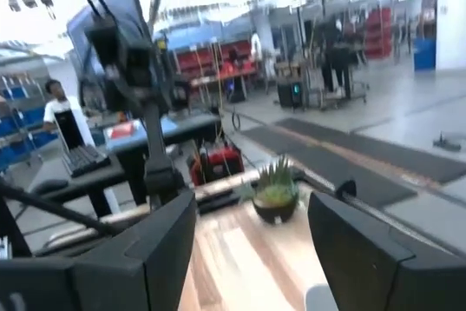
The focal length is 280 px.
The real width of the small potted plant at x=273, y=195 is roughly 11.3cm.
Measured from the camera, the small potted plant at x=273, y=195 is 61.3cm away.
